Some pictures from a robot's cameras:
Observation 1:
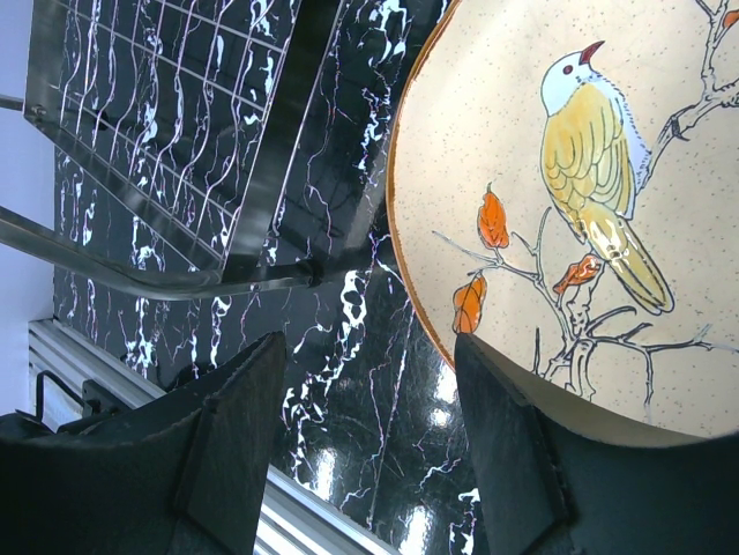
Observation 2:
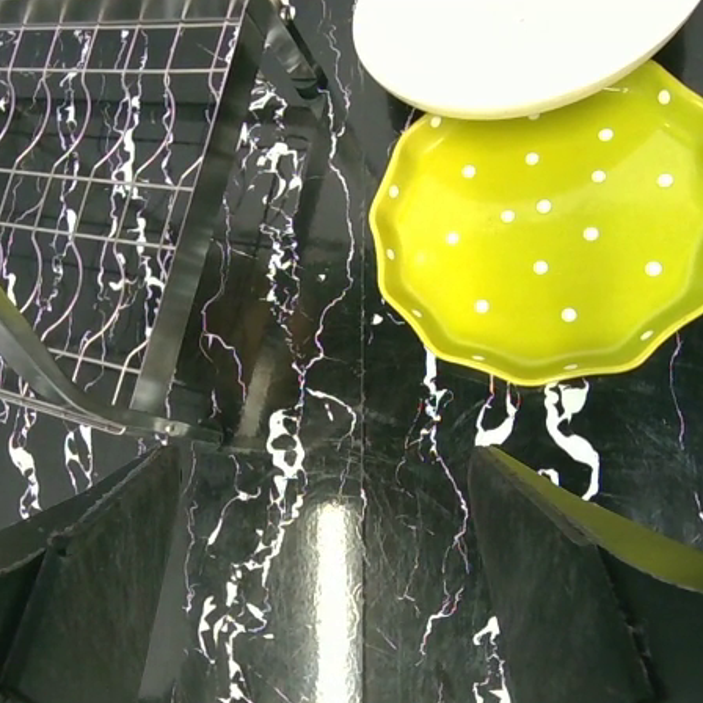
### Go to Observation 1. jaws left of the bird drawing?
yes

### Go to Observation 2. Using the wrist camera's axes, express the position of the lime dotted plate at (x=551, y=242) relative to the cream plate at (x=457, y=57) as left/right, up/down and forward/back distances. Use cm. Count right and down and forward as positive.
(4.7, 12.1, -2.8)

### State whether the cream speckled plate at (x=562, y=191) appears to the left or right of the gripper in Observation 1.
right

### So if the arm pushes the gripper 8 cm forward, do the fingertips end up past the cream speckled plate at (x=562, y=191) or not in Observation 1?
yes

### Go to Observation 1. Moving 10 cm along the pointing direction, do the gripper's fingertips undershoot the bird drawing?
no

